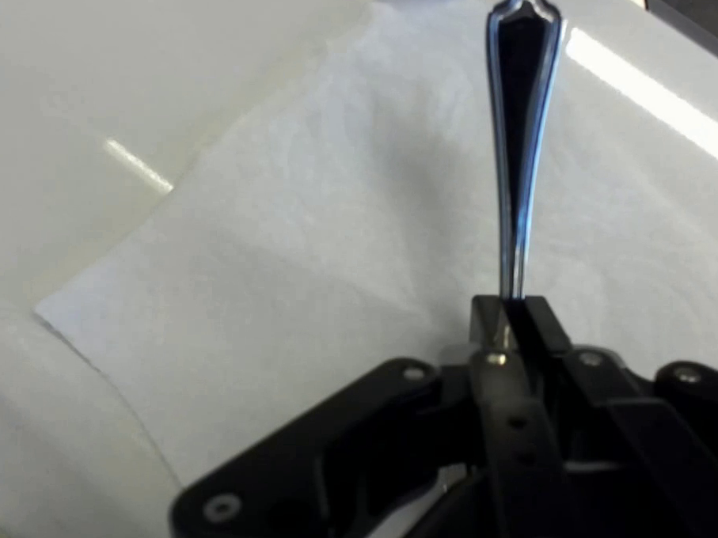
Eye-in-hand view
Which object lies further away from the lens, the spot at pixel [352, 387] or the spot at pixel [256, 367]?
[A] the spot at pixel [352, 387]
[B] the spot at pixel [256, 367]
B
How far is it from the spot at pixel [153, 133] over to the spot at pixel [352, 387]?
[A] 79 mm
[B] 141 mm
B
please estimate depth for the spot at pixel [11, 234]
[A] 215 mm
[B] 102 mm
A
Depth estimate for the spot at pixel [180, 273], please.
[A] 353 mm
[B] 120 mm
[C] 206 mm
C
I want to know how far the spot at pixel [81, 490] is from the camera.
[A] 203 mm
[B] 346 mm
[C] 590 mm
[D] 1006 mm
A
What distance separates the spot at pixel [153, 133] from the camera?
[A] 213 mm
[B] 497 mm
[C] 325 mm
A
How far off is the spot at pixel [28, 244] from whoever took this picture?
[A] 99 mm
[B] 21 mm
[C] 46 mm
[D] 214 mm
D
